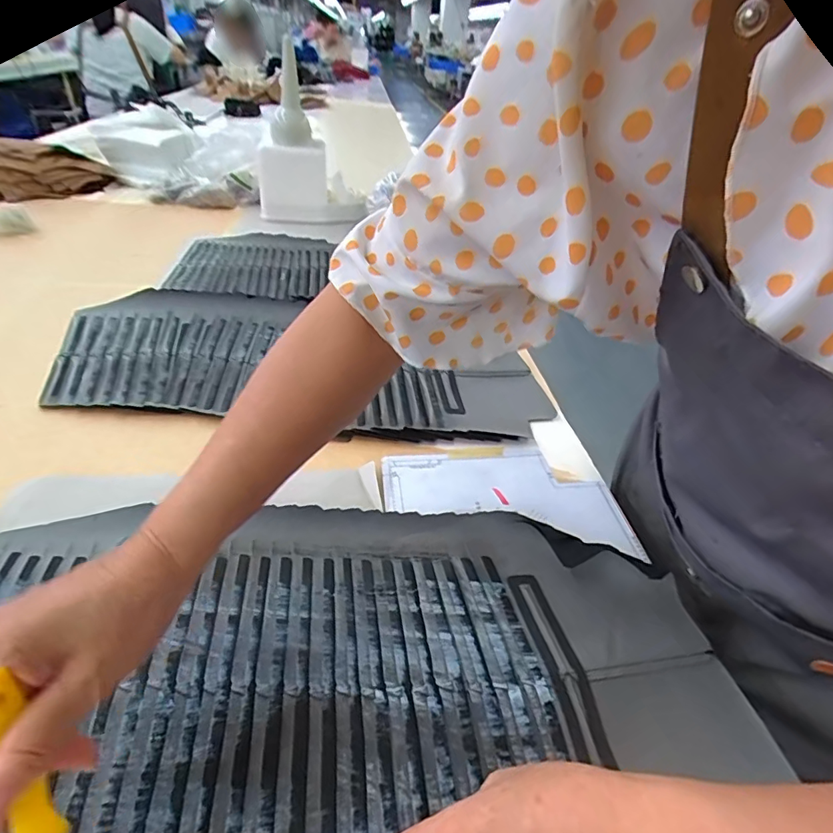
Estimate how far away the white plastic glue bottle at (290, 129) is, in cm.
112.0
